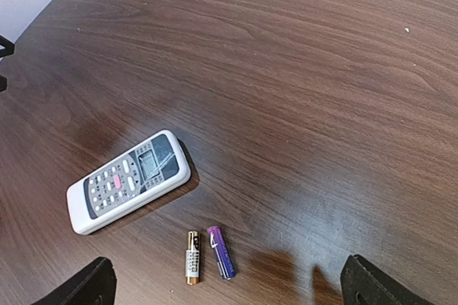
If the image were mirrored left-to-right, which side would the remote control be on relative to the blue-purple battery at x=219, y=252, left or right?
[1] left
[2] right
2
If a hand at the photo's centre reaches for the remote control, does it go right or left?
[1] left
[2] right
1
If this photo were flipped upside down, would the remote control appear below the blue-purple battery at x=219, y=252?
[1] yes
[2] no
1
